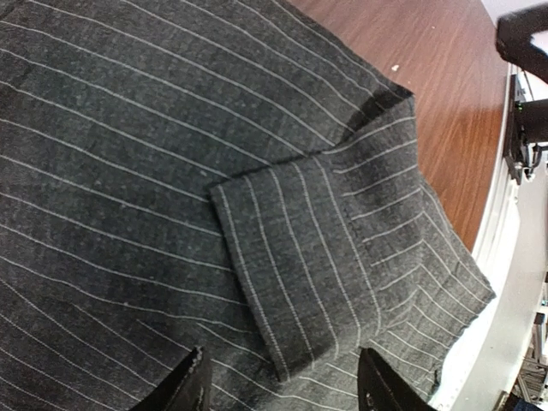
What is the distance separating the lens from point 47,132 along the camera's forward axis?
0.234 feet

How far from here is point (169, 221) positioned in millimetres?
97

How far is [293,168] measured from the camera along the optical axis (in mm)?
122

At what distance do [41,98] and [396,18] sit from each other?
232 millimetres

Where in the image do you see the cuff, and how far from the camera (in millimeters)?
(300, 274), 113 millimeters

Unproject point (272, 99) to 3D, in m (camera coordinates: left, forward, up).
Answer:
(0.004, 0.116, 0.048)

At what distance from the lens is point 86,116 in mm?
79

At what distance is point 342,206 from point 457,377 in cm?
26.9

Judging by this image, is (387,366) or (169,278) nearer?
(387,366)

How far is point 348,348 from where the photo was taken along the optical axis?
11.2cm

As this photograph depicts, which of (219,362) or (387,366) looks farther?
(219,362)

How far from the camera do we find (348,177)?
0.13 m

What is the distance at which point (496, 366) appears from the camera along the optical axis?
321mm

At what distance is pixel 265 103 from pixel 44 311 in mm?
121

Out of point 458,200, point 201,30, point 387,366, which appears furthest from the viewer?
point 458,200

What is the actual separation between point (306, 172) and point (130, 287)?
0.281 feet

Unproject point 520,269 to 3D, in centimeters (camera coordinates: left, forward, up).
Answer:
(-37.1, 33.6, -8.6)

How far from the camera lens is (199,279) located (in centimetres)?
10.4
